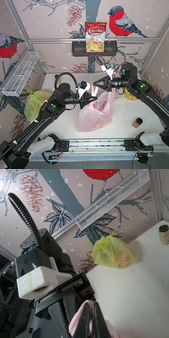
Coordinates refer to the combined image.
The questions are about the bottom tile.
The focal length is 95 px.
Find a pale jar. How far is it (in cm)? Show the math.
Pixel: (164, 235)
Edges: (163, 224), (165, 245)
Size in pixels = √((165 − 163)² + (245 − 224)²) = 21 px
Real size ≈ 11.3 cm
Depth = focal length × real size ÷ size in pixels = 95 × 11.3 ÷ 21 = 51.1 cm
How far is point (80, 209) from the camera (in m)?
0.612
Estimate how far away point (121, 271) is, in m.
0.612
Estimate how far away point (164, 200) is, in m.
0.645
